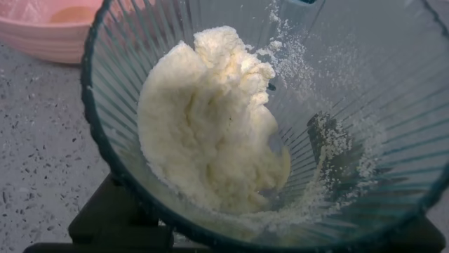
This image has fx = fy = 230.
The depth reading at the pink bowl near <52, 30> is 13.5 cm.
